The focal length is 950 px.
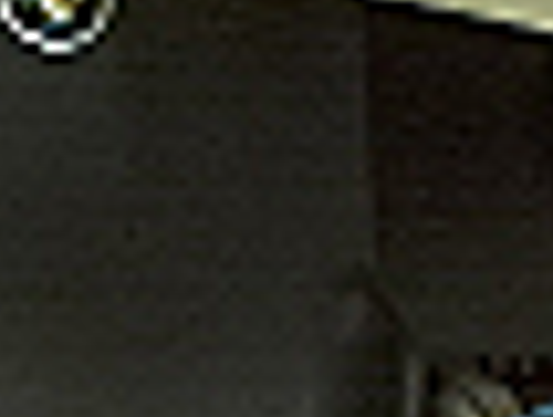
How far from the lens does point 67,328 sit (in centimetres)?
45.0

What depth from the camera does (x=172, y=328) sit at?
1.509 feet

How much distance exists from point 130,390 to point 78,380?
0.023m

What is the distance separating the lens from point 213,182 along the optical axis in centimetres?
48.8

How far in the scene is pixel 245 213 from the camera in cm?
48.7

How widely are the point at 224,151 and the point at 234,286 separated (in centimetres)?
7.1

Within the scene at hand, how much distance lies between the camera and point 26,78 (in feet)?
1.560

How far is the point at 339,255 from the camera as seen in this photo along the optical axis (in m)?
0.492

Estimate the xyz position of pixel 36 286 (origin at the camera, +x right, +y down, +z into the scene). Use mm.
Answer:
(-108, 36, 453)

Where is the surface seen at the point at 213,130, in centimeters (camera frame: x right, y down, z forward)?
(-3.0, -4.0, 49.6)

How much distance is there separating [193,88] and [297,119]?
2.22 inches

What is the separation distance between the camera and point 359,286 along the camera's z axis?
19.26 inches

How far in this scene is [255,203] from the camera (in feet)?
1.605

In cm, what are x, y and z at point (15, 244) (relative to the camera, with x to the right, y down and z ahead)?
(-11.8, 1.7, 45.5)

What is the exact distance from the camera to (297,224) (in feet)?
1.614
